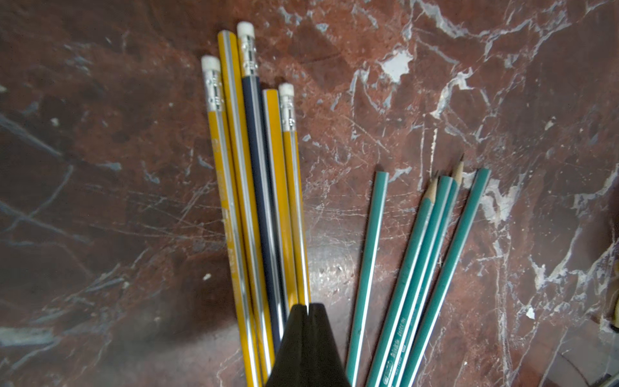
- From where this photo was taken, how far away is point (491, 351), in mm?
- I'd say 189 mm.
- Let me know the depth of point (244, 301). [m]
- 0.101 m or so.
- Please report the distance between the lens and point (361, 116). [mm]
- I'd estimate 117 mm.
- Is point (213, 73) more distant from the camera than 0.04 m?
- Yes
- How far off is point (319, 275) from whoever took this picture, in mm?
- Approximately 120 mm.
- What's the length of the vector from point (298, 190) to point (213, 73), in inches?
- roughly 2.2 in
